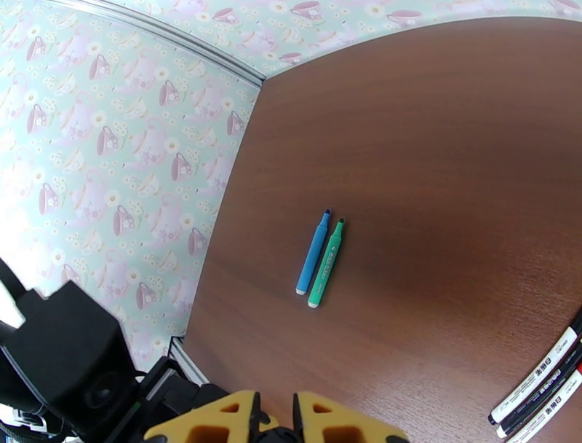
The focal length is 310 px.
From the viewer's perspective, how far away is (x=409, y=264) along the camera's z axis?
0.32 meters

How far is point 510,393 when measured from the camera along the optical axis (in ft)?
0.63

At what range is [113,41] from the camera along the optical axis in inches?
19.91

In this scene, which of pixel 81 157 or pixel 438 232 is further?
pixel 81 157

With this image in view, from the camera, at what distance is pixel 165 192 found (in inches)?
26.57

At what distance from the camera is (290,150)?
1.773 feet

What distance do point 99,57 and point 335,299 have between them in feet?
2.34

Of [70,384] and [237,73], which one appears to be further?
[237,73]

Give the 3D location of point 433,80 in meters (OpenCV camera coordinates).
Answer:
(0.206, -0.224, 0.331)

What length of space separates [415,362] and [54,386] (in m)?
0.31

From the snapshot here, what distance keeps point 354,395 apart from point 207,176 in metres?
0.60

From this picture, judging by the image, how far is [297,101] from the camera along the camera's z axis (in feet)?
1.85

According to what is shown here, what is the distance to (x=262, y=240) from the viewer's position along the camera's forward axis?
0.54 meters

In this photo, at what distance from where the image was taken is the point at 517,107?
0.768 feet

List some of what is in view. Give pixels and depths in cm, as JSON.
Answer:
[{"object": "blue pen", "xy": [315, 251], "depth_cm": 41.7}, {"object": "green pen", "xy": [327, 264], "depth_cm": 39.6}, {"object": "brown table", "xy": [452, 146], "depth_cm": 30.0}]

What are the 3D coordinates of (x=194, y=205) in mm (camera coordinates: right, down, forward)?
(-215, -97, 724)

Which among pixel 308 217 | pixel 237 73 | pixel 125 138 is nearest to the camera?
pixel 308 217

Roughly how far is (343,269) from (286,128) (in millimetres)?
323
